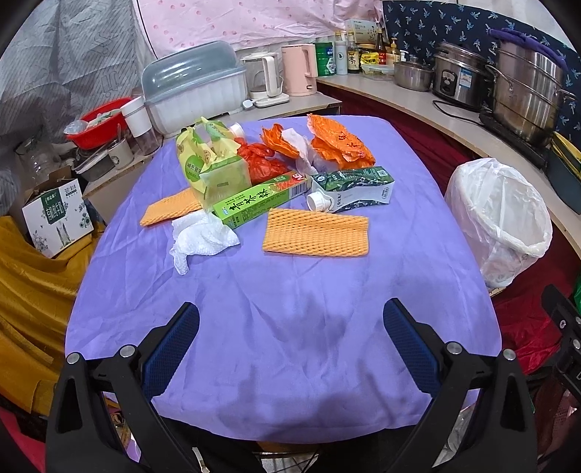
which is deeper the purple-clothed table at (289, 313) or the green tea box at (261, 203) Farther: the green tea box
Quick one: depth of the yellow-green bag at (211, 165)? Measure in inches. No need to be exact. Somewhere near 11 inches.
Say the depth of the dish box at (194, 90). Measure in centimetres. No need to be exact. It's 61 centimetres away.
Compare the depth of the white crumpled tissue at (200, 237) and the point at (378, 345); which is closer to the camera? The point at (378, 345) is nearer.
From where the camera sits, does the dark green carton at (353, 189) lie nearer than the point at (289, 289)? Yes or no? no
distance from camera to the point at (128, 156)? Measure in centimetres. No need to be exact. Around 61 centimetres.
